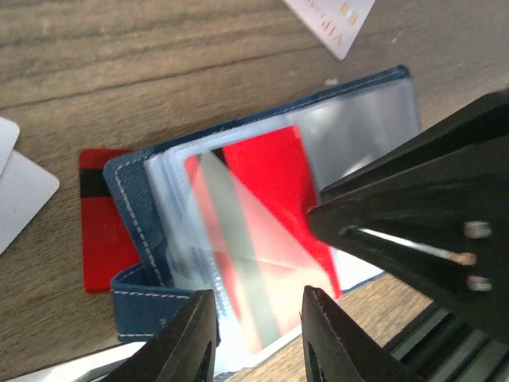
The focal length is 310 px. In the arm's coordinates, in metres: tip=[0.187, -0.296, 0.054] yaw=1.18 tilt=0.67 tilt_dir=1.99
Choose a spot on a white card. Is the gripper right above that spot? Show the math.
White card: at (27, 186)
Spot straight below the gripper: (223, 285)
Gap right in the picture ≈ -0.066 m
Gap up in the picture ≈ 0.039 m
Picture right, in the arm's axes = (cos(yaw), sin(yaw)) = (cos(1.18), sin(1.18)) = (0.381, 0.925)
Picture up, in the arm's axes = (-sin(yaw), cos(yaw)) = (-0.925, 0.381)
Move = gap right · picture right + gap up · picture up = -0.066 · (0.381, 0.925) + 0.039 · (-0.925, 0.381) = (-0.061, -0.046) m
Goal = tip + move = (0.187, -0.296) + (-0.061, -0.046) = (0.126, -0.342) m
Length of the move = √((-0.061)² + (-0.046)²) = 0.076 m
Lined up (within 0.02 m)? 0.076 ≥ 0.02, so no
